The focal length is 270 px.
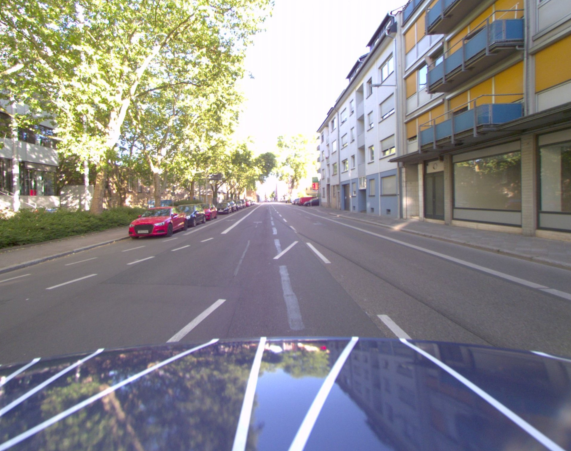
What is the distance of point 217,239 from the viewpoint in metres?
11.6

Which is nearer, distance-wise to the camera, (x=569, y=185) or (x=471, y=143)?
(x=471, y=143)

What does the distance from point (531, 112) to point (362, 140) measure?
16269mm

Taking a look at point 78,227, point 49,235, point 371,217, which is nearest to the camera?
point 49,235

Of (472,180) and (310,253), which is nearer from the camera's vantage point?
(310,253)

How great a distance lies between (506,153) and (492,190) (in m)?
3.60

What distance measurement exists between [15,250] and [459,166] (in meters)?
18.5

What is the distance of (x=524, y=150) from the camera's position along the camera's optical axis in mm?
9602

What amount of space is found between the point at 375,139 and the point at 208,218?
1482cm

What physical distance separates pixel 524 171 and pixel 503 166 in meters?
4.38

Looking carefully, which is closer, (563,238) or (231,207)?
(563,238)

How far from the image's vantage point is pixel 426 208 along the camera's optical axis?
1555 centimetres

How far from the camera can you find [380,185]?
837 inches

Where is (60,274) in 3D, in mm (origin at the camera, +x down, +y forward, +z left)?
(1233, 6632, 5802)

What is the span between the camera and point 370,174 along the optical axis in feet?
76.3

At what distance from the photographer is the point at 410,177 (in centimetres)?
1733

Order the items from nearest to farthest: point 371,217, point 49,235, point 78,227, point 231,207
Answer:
point 49,235
point 78,227
point 371,217
point 231,207

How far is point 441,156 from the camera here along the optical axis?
13768 millimetres

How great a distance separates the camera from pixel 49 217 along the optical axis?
11.4m

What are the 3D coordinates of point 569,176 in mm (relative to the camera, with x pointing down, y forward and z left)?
(-2369, 13698, -13175)

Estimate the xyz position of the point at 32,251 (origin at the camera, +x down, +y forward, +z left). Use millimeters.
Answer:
(938, 9037, 9002)

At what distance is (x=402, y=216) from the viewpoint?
18.2 metres

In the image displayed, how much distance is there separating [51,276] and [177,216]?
678 cm
